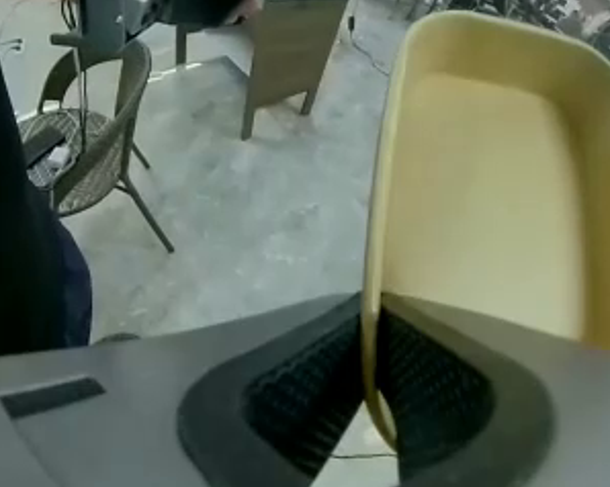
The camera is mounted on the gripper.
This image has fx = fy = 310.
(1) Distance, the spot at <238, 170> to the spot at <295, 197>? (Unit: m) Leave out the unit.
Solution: 0.28
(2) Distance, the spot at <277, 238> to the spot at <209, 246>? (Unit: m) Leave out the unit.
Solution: 0.26
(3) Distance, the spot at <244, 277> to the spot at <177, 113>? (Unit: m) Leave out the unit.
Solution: 0.90
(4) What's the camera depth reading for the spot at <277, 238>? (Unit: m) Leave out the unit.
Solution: 1.27
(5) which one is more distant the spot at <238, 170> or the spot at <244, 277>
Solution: spot at <238, 170>
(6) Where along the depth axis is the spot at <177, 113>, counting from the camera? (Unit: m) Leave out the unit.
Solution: 1.45
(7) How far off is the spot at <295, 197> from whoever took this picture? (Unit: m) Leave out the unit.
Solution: 1.38
